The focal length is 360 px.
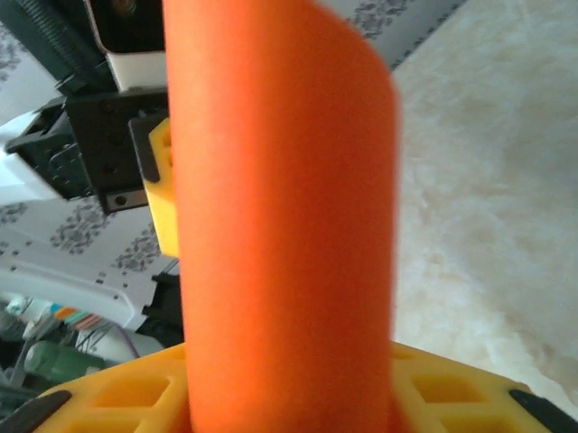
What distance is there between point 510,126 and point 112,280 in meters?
0.52

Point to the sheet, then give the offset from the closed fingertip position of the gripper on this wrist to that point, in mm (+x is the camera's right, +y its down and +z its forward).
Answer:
(280, 225), offset (-2, -35, -43)

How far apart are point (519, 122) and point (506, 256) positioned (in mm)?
175

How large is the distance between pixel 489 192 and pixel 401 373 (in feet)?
1.25

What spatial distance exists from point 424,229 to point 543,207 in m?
0.12

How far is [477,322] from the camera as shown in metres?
0.33

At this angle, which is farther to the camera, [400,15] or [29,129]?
[400,15]

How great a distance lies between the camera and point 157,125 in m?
0.15

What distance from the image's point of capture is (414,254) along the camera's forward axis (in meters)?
0.41

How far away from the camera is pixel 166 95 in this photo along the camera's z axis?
162 mm

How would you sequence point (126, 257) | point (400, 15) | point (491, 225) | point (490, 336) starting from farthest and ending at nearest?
point (126, 257) > point (400, 15) > point (491, 225) > point (490, 336)

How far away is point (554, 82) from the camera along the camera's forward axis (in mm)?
407

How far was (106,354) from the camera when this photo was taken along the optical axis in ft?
2.77

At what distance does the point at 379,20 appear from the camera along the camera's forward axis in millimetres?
669

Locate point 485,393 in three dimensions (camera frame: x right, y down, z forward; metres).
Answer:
(0.036, 0.032, 0.064)

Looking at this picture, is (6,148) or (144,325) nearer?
(6,148)

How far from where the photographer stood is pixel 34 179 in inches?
10.61

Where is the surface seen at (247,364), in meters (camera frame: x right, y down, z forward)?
(-0.006, 0.022, 0.053)
